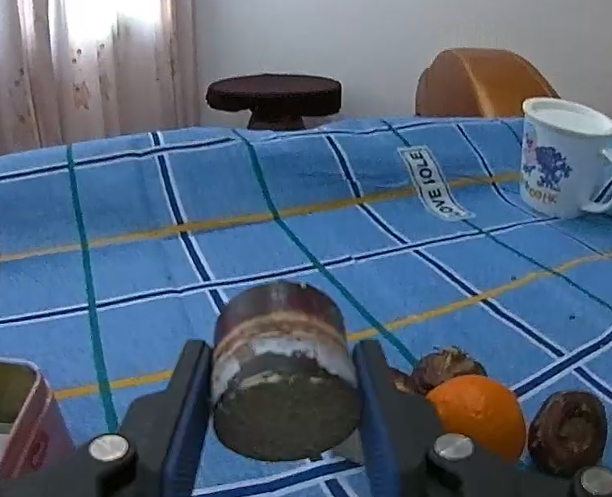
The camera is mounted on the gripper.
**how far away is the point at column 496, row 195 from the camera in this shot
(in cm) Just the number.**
46.7

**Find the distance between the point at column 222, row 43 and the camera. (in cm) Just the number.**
241.5

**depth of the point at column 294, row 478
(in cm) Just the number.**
18.7

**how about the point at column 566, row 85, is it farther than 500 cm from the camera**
no

